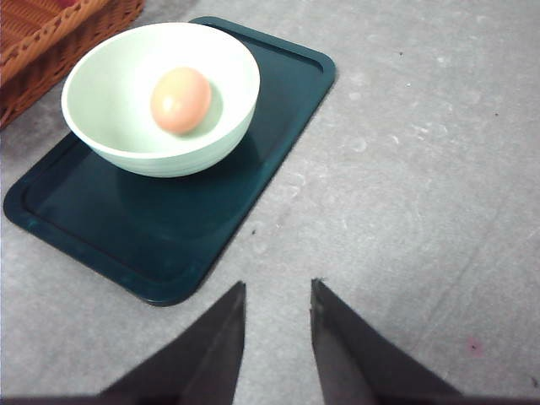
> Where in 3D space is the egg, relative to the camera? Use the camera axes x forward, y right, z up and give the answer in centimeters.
[28.3, -7.0, 8.0]
